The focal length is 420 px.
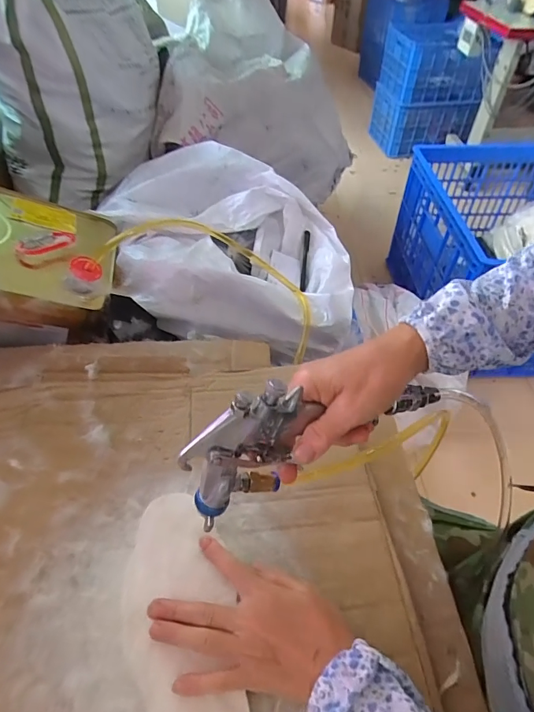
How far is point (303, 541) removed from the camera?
0.414 m

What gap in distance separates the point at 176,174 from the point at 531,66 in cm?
196.0

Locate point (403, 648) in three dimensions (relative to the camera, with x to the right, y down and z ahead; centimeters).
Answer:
(11.6, 25.0, 36.0)

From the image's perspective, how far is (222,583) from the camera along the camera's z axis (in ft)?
1.238

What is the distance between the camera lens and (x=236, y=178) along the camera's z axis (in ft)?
2.640

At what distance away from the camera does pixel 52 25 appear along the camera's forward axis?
0.729 meters

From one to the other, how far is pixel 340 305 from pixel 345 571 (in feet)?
1.417

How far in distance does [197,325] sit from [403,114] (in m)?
2.180

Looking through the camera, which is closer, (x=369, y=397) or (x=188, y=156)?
(x=369, y=397)

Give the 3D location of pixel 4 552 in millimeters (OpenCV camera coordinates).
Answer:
(-245, 183, 392)

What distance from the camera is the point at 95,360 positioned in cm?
53.2

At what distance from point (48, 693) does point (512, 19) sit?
270.9cm

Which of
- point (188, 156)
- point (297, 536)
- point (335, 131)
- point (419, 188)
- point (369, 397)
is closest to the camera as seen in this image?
point (369, 397)

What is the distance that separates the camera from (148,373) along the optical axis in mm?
545

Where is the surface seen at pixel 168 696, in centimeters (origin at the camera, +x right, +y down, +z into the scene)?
(-7.6, 26.1, 32.3)

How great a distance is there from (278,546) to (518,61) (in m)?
2.349

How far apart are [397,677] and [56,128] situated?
103.4 centimetres

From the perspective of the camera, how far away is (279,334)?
2.281ft

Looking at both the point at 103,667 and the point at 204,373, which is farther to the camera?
the point at 204,373

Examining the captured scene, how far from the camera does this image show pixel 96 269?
623mm

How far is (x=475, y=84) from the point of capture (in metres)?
2.231

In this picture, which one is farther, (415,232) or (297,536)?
(415,232)

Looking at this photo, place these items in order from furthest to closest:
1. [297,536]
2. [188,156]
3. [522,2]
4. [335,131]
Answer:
[522,2] > [335,131] > [188,156] > [297,536]
